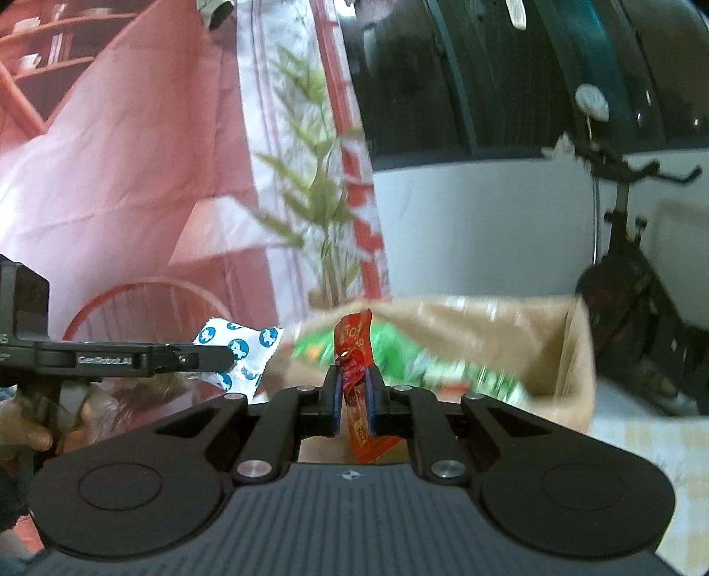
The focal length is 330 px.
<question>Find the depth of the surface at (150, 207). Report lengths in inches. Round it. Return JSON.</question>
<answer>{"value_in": 21}</answer>
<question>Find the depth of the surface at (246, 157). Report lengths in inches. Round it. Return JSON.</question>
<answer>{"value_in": 26}</answer>
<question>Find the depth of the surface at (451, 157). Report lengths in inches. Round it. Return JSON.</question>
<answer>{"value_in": 51}</answer>
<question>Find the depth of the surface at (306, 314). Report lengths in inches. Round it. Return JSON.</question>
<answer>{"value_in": 32}</answer>
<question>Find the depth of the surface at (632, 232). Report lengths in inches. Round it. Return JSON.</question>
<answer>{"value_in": 35}</answer>
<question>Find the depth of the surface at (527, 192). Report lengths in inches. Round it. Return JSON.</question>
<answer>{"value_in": 50}</answer>
